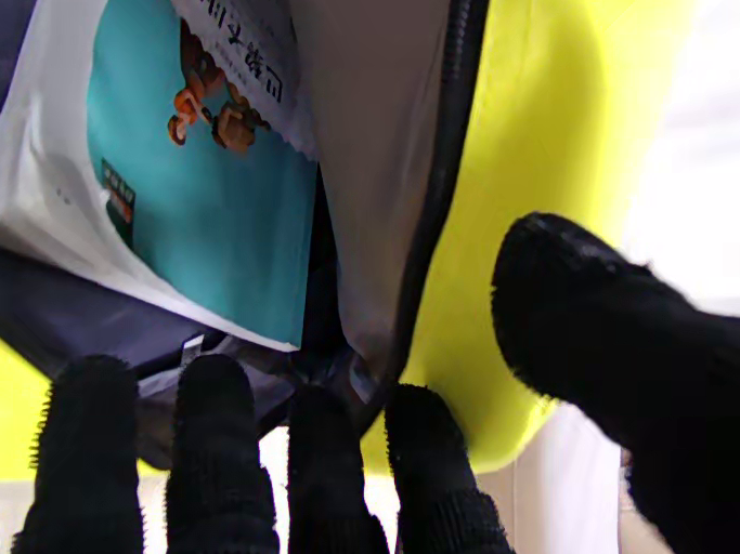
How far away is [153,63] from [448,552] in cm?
19.3

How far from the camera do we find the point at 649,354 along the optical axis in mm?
67

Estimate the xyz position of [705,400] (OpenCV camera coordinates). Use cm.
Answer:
(3.5, 1.3, 6.0)

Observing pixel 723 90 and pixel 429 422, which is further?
pixel 723 90

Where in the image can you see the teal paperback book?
(200, 188)

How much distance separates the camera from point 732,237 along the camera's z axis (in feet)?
1.636

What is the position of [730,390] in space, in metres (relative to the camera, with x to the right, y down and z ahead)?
(0.037, 0.012, 0.058)

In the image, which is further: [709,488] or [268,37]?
[268,37]

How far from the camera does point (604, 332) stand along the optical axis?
72 mm

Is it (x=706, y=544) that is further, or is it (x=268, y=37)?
(x=268, y=37)

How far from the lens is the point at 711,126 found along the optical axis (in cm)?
56.7

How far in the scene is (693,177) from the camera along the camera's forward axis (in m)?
0.548

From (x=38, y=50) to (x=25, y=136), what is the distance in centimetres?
3.2

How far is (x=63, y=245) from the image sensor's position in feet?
0.656

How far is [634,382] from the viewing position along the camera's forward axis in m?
0.067

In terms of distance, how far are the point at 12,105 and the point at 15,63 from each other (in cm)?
2.3

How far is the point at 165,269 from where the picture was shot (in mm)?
217
